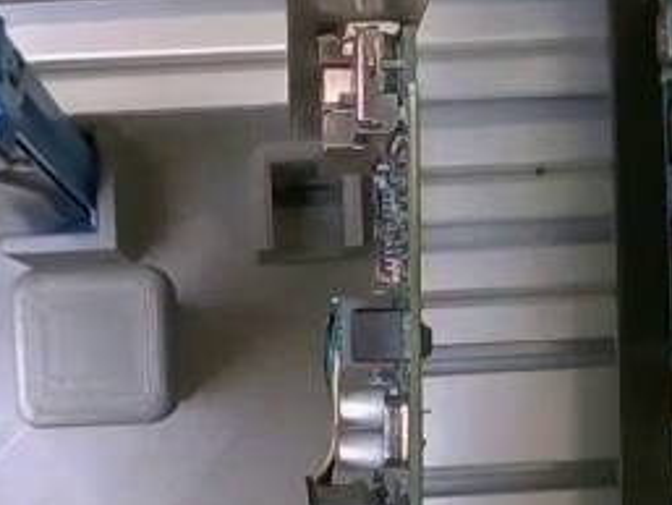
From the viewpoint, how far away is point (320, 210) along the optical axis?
0.313 metres

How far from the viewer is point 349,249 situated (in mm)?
327

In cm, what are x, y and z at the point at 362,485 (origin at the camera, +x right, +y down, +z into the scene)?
(0.4, 3.5, 15.3)

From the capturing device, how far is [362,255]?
328 millimetres

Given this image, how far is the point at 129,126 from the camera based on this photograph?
331 mm

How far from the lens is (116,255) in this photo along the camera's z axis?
297mm

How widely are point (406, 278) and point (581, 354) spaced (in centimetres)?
19.7

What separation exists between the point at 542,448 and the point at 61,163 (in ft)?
0.578

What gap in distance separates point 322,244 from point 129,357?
14.0 cm

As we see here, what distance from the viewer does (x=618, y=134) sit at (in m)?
0.322

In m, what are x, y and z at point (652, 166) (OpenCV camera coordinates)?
(0.095, -0.025, 0.321)

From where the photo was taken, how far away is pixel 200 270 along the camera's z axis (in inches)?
12.81

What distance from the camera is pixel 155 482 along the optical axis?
31.8cm

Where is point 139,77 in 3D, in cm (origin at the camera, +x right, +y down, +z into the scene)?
(-6.3, -5.5, 33.8)

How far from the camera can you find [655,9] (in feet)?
1.063

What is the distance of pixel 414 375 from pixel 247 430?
0.183 m

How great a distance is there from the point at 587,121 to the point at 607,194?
0.080 feet

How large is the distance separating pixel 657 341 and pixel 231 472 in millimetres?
137
